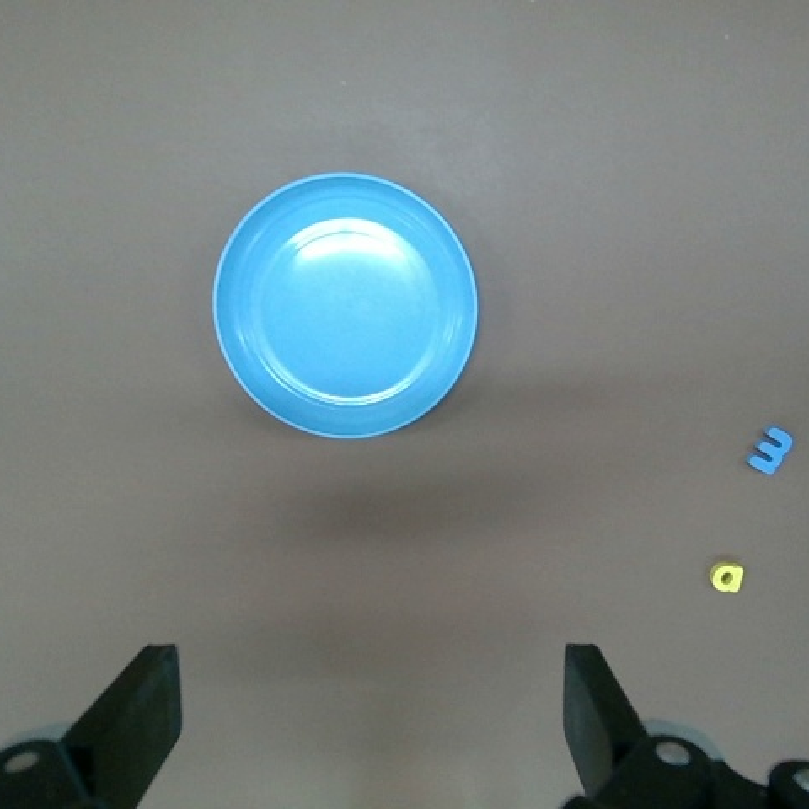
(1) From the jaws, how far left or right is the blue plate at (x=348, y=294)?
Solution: left by 4.2 centimeters
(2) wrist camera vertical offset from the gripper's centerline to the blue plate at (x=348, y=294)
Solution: up by 12.3 centimeters
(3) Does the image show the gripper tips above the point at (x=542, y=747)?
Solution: yes
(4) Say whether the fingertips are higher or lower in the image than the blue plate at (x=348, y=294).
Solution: lower
